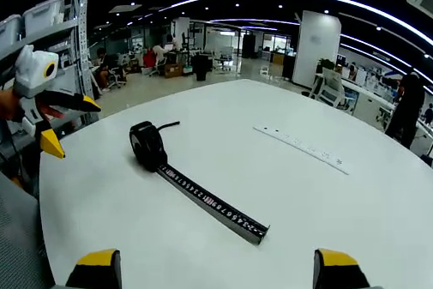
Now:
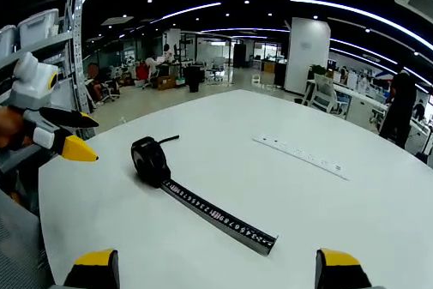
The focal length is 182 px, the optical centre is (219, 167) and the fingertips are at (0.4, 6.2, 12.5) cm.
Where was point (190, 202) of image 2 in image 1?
[185, 187]
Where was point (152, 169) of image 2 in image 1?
[148, 153]
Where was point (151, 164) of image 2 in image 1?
[147, 148]
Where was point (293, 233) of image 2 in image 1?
[287, 224]
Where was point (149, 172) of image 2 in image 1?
[146, 156]
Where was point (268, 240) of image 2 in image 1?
[259, 229]
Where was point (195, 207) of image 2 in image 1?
[188, 193]
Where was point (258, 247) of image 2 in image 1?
[249, 236]
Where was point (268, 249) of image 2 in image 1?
[259, 239]
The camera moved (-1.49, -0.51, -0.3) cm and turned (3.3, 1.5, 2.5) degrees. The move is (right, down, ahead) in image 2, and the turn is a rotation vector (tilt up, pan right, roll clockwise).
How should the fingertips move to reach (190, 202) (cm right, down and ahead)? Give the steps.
Same point in image 1: (185, 187)
Lens distortion: small
With the camera's turn undone = (185, 187) rotated by (-3.3, -1.5, -2.5) degrees = (181, 199)
Parallax in x = 181 - 190 = -9 px, too small to triangulate
Estimated depth: about 30.2 cm
Right of the camera: about -4.8 cm
Down from the camera: about 6.0 cm
Offset = (right, down, depth) - fingertips = (-4.8, 6.0, 30.2) - (0.4, 6.2, 12.5) = (-5.2, -0.2, 17.7) cm
Between the fingers? no
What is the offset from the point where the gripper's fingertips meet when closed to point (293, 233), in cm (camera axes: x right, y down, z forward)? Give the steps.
Same point in image 1: (287, 224)
Lens distortion: too large to triangulate
Estimated depth: about 26.1 cm
Right of the camera: about 12.0 cm
Down from the camera: about 10.6 cm
Offset = (right, down, depth) - fingertips = (12.0, 10.6, 26.1) - (0.4, 6.2, 12.5) = (11.6, 4.4, 13.6) cm
Between the fingers? no
